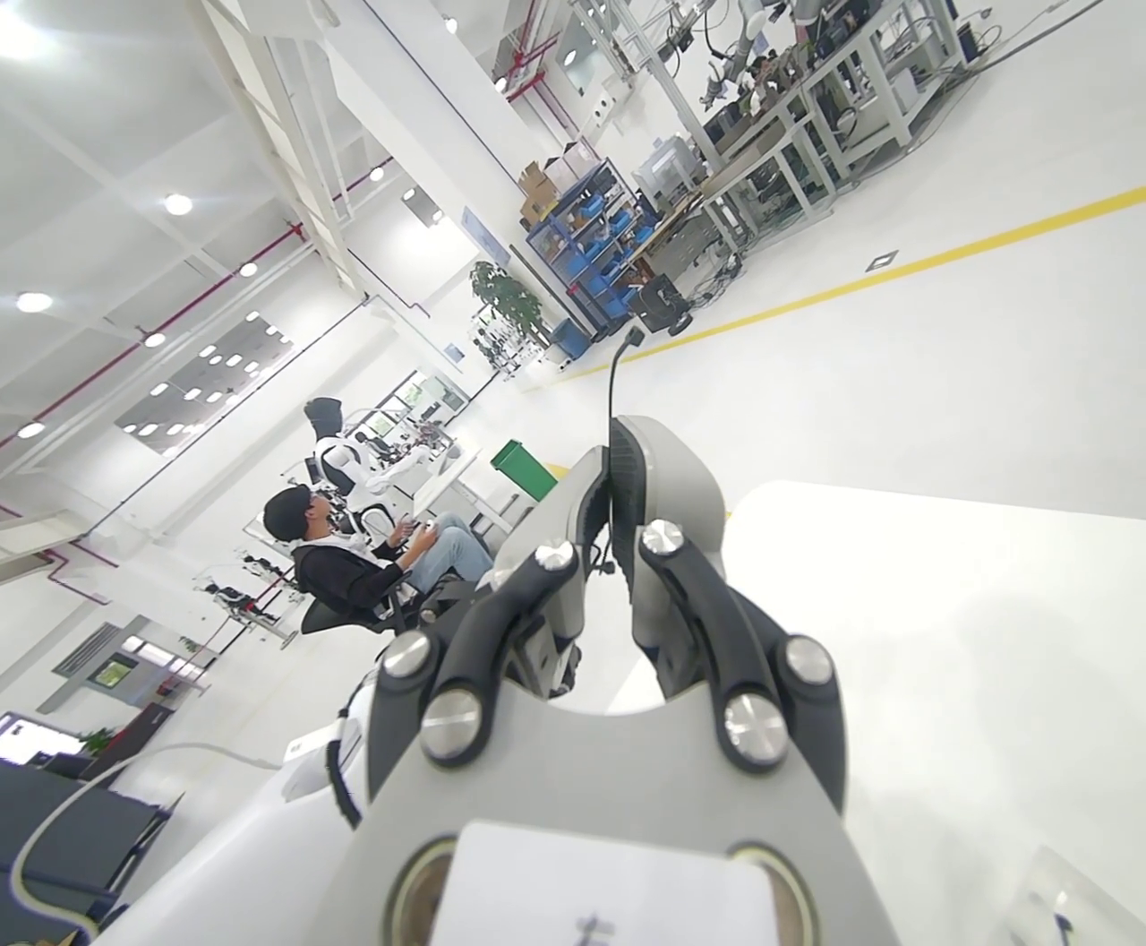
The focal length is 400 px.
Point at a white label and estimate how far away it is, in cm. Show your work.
Position in the image: (610, 888)
Opposite edges: (446, 884), (773, 884)
Size in the image = 773 - 446 = 327 px
Real size ~ 3.7 cm
Depth = focal length * real size / size in the image = 400 * 3.7 / 327 = 4.5 cm
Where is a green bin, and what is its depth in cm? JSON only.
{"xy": [525, 469], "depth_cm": 266.7}
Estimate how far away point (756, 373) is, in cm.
216.9
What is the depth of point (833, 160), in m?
3.087
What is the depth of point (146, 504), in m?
4.930
